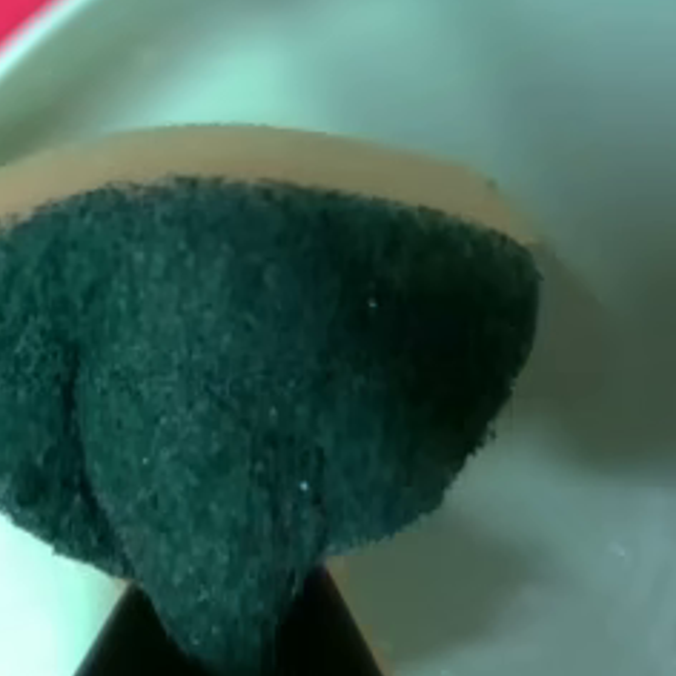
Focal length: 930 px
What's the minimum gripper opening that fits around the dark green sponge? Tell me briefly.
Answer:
Around 0.042 meters, I'd say.
